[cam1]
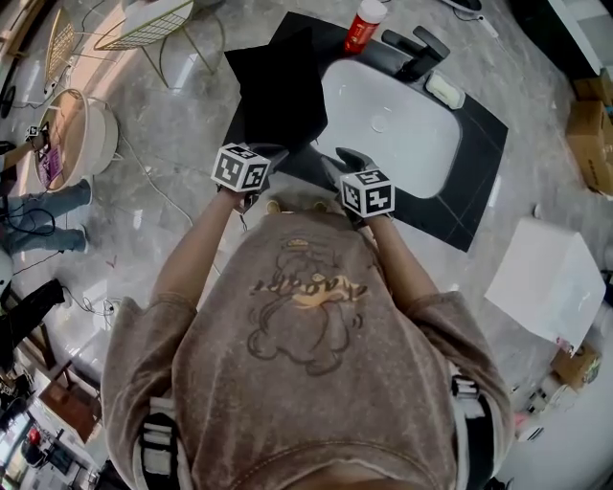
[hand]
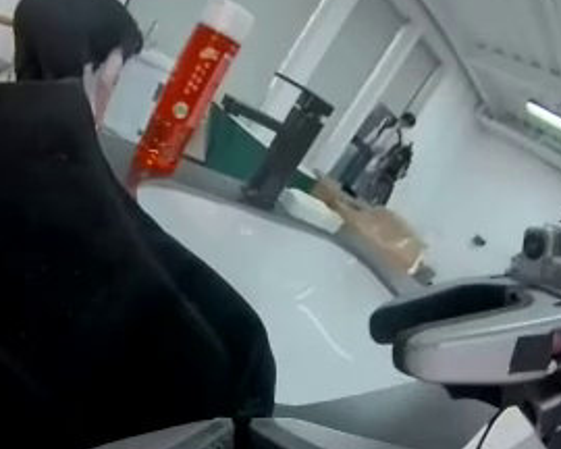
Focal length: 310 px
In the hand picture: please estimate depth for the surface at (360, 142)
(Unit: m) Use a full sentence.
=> In camera coordinates, the surface at (360, 142) has a depth of 4.15m.
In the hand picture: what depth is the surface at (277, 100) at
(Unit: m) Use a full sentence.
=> Measured from the camera, the surface at (277, 100) is 3.21m away.
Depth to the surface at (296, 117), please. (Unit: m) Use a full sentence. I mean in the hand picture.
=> The distance from the camera to the surface at (296, 117) is 0.46m.
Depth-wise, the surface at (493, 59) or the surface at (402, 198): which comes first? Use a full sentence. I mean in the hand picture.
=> Depth-wise, of the surface at (493, 59) and the surface at (402, 198), the nearer is the surface at (493, 59).
